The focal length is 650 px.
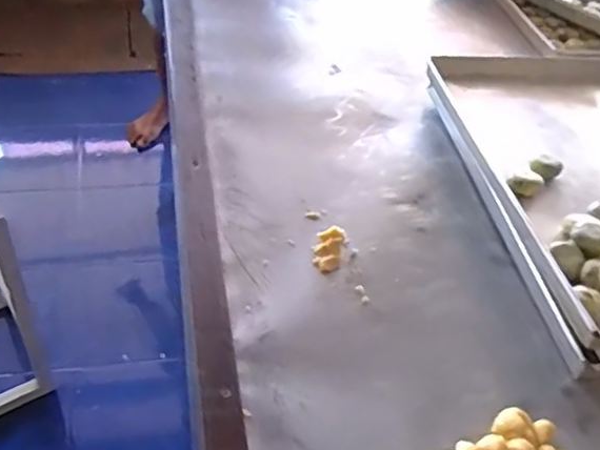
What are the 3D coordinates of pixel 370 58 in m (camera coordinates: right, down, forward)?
(0.114, -0.275, 1.088)

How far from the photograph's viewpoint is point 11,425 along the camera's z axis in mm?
1305

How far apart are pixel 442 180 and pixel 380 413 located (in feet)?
1.18

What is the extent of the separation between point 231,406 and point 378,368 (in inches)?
6.17

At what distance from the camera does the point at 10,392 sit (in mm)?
1332

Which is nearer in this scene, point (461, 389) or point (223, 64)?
point (461, 389)

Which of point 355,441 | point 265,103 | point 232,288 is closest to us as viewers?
point 355,441

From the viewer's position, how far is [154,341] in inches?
61.68

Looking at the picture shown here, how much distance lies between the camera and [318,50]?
106.8cm

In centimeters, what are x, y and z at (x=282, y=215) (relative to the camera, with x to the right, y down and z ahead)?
(-2.2, -1.2, 78.8)

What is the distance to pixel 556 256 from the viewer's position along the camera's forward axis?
682 millimetres

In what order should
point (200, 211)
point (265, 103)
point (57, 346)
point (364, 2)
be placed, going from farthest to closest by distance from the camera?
point (57, 346)
point (364, 2)
point (265, 103)
point (200, 211)

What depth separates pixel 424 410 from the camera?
2.047ft

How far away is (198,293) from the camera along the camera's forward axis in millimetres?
661

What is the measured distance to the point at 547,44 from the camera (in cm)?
113.8

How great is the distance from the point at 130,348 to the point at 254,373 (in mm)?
993

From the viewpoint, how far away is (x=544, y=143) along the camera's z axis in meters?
0.90

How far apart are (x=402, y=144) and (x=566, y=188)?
0.717 ft

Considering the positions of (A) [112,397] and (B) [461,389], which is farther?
(A) [112,397]

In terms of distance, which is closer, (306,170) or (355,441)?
(355,441)

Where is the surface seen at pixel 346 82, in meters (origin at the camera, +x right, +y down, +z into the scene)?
(0.071, -0.220, 1.016)

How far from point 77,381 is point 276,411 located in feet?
3.03

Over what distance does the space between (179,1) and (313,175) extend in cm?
54.0
